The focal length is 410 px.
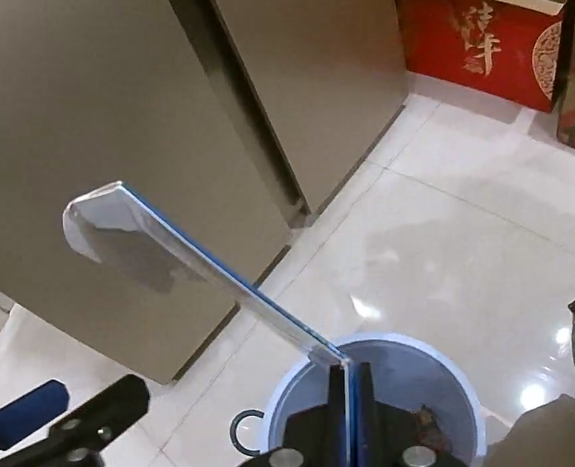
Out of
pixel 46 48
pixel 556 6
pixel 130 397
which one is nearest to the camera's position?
pixel 130 397

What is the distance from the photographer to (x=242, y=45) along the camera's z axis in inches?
22.21

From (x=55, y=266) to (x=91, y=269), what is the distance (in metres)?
0.057

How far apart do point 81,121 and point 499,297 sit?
0.722 metres

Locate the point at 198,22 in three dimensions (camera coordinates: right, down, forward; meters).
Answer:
(-0.134, -0.301, 0.523)

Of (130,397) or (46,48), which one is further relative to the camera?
(46,48)

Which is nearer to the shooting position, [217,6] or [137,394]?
[137,394]

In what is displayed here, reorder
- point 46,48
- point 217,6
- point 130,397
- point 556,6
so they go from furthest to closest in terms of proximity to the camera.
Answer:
point 556,6 → point 217,6 → point 46,48 → point 130,397

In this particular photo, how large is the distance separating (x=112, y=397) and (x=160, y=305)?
56.1 centimetres

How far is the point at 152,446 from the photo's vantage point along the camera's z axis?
28.00 inches

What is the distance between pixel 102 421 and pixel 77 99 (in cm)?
42.4

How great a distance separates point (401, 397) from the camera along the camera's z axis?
0.547 meters

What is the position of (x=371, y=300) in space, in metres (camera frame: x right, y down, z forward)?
(0.158, 0.125, 0.753)

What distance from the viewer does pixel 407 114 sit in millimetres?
1013

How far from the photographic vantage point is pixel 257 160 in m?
0.737

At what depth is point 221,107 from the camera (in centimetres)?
59.7

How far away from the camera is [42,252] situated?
1.525 ft

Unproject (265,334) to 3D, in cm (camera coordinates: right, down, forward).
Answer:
(-4.5, 19.5, 78.0)

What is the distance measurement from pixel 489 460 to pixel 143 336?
1.998 ft

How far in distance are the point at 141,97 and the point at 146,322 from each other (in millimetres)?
365

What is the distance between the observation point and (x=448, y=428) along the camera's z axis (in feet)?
1.600

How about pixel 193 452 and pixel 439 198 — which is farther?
pixel 439 198

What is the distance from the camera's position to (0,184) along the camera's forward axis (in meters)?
0.390
